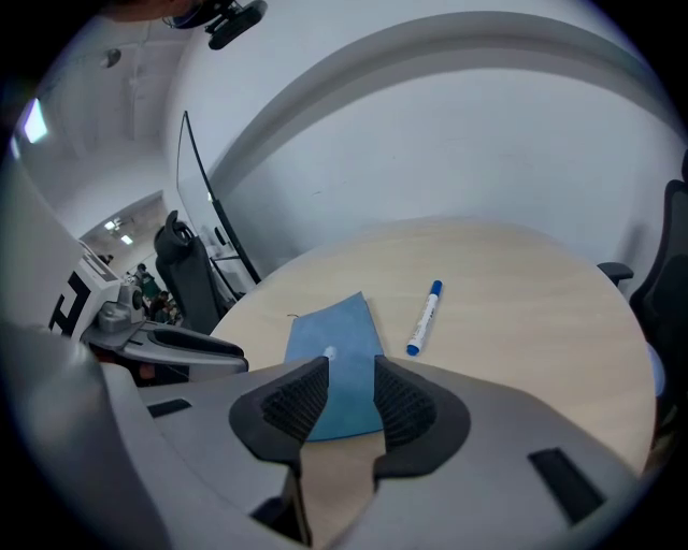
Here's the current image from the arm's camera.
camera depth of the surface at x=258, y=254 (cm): 145.4
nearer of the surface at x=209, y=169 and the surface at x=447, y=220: surface at x=447, y=220
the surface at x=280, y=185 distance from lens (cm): 91.5
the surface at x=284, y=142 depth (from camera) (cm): 73.5
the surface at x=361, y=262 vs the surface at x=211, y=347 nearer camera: surface at x=211, y=347
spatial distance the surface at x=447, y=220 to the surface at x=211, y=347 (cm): 73.4
